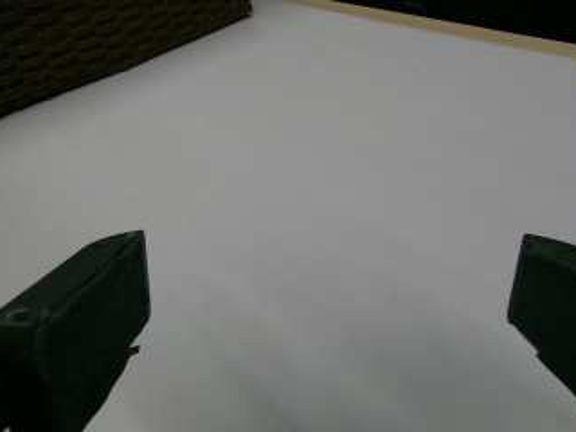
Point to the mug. Not in view
Which is further into the scene, the spot at [497, 326] or the spot at [398, 31]? spot at [398, 31]
I want to know how far the white tabletop at [314, 180] is from the camera. I need it in cm. Just the number. 25.4
